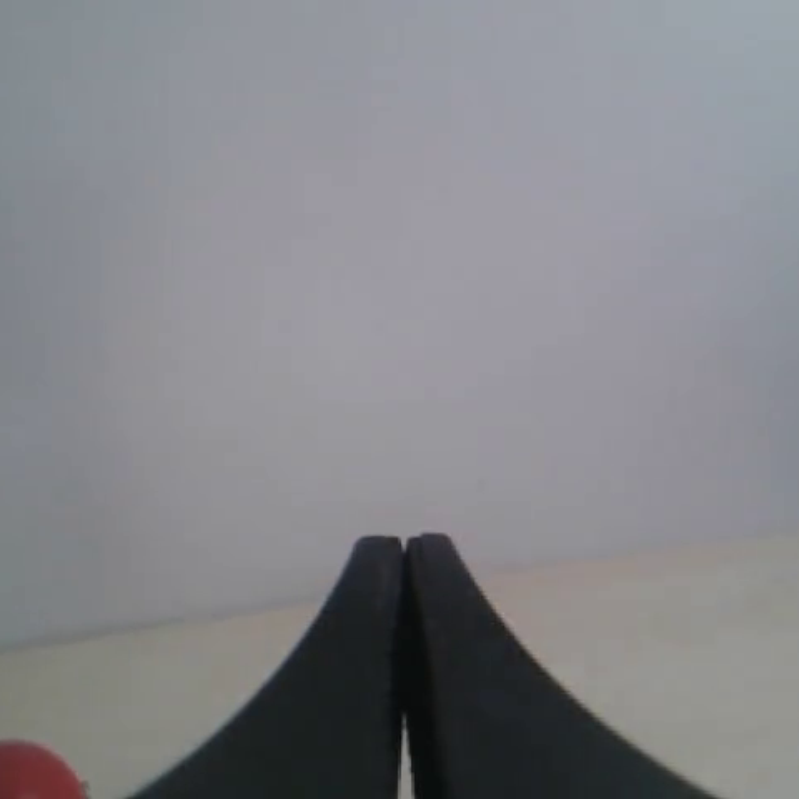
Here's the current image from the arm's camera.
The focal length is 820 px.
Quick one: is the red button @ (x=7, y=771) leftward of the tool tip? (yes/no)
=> yes
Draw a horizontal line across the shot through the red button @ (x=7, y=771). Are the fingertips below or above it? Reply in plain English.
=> The fingertips appear above the red button @ (x=7, y=771) in the shot.
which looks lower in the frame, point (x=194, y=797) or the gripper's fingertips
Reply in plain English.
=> In the frame, point (x=194, y=797) appears lower than the gripper's fingertips.
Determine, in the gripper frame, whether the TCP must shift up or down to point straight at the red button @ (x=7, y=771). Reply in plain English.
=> In gripper coordinates, the vertical direction toward the red button @ (x=7, y=771) is down.
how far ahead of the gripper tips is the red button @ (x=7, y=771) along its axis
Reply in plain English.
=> Along the tool axis, the red button @ (x=7, y=771) sits beyond the tool tip by 0.231 metres.
